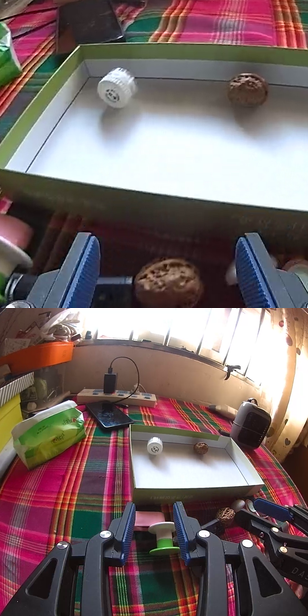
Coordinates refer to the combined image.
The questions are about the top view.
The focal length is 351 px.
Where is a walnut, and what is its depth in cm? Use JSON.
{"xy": [248, 90], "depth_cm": 23.6}
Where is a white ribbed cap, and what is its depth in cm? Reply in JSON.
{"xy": [117, 86], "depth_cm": 25.6}
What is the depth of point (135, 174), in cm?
22.5
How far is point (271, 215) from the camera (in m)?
0.154
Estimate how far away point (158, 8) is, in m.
0.404
